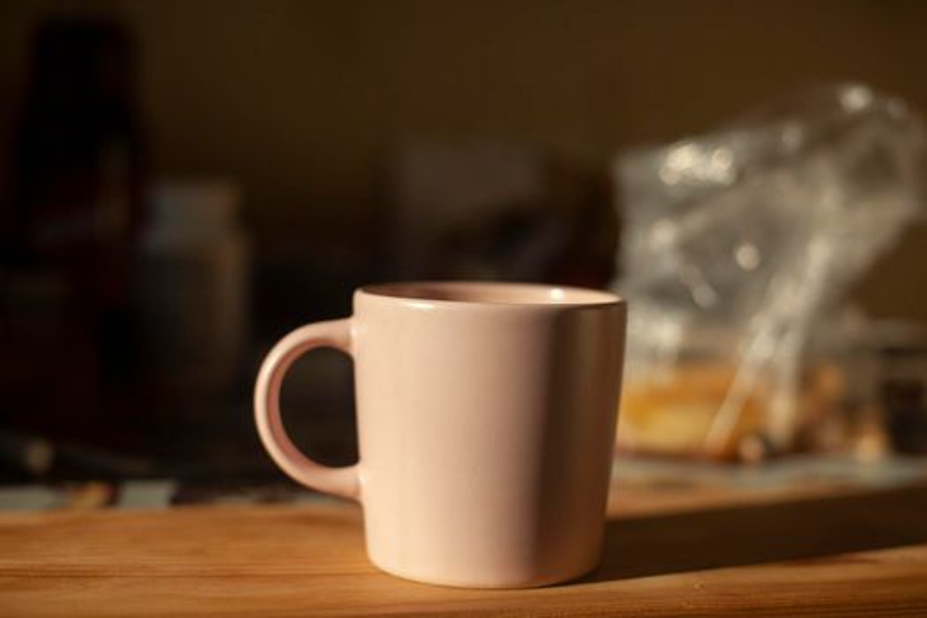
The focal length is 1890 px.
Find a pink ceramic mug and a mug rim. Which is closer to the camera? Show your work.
Pink ceramic mug: pixel (470, 428), depth: about 56.1 cm
Mug rim: pixel (491, 295), depth: about 63.7 cm
Compare the depths: 56.1 < 63.7
Closer: pink ceramic mug
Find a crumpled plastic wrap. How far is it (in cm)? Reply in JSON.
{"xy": [754, 258], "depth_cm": 81.2}
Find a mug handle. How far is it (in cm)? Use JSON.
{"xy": [272, 408], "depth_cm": 59.1}
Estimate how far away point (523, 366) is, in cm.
55.9
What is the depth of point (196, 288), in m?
0.95
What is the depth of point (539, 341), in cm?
55.9
